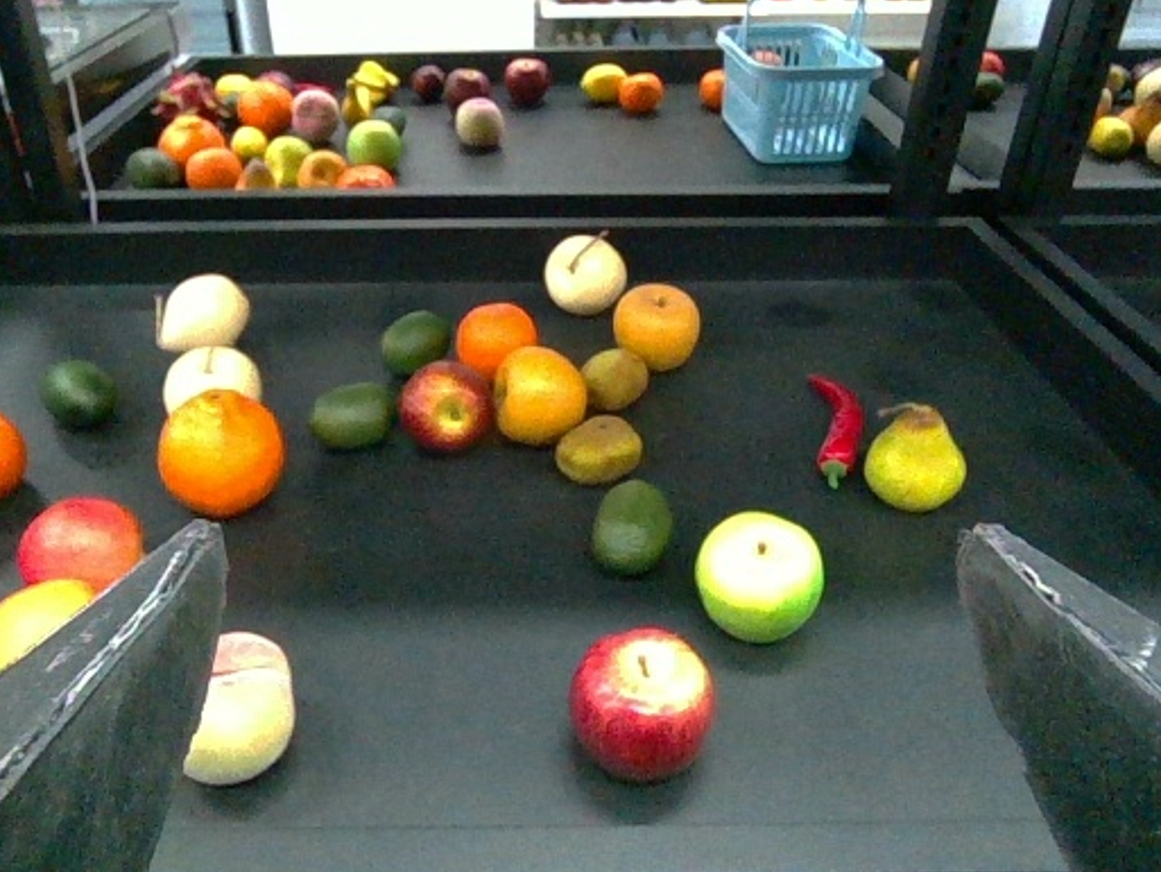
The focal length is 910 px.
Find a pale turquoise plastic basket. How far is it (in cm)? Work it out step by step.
Location: (795, 107)
Opposite edges: (724, 75), (880, 69)
Span in pixels = sqrt((880 - 724)^2 + (75 - 69)^2) = 156 px
Real span: about 26.7 cm
Distance from the camera = focal length * real span / span in pixels = 910 * 26.7 / 156 = 155.8 cm
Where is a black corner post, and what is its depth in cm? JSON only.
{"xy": [947, 66], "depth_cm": 101.0}
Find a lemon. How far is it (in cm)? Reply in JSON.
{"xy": [605, 78], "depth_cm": 179.9}
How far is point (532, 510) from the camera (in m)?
0.72
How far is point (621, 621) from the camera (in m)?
0.62
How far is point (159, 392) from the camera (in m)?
0.87
